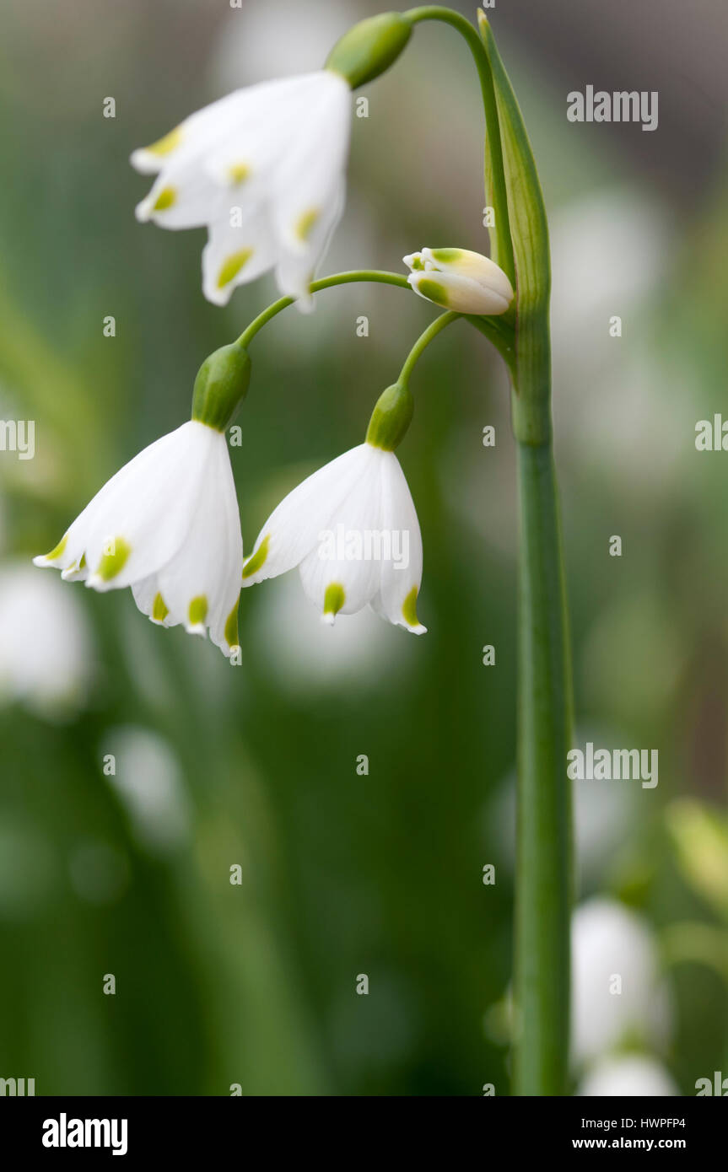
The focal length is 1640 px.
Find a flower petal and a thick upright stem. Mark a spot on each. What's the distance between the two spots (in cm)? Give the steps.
Flower petal: pixel (305, 516), depth ≈ 16.3 cm
Thick upright stem: pixel (541, 787), depth ≈ 16.2 cm
Difference across the image ≈ 3.6 cm
Depth difference = 16.3 - 16.2 = 0.1 cm
Straight-line distance = √(difference across the image² + depth difference²) = √(3.6² + 0.1²) = 3.6 cm
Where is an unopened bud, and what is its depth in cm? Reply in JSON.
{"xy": [460, 280], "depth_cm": 14.8}
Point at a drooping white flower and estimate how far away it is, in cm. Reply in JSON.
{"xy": [165, 534], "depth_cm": 15.9}
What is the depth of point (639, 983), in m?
0.218
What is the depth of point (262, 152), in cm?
14.2
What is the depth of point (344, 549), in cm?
15.9
